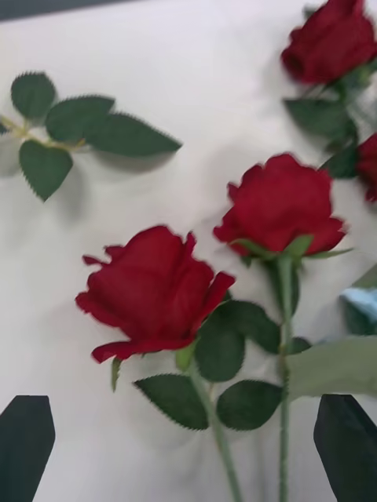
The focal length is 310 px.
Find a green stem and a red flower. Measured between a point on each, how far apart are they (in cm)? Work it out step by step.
Green stem: at (223, 447), depth ≈ 21.1 cm
Red flower: at (156, 288), depth ≈ 15.5 cm
Offset across the image ≈ 12.4 cm
Depth offset = 21.1 - 15.5 = 5.6 cm
Straight-line distance = √(offset across the image² + depth offset²) = √(12.4² + 5.6²) = 13.6 cm
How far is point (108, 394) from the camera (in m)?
0.20
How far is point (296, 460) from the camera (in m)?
0.23
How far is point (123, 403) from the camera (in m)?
0.20
